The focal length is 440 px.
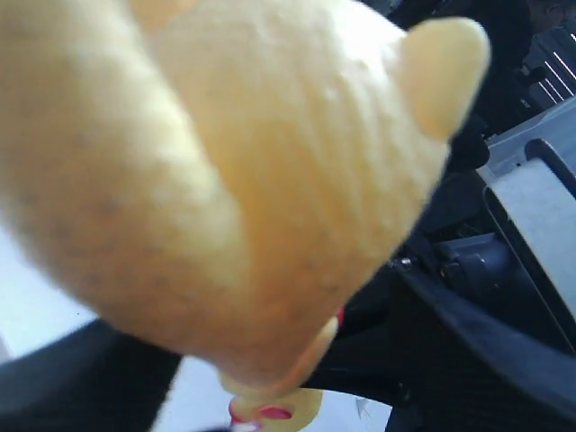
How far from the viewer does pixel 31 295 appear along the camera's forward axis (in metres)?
0.35
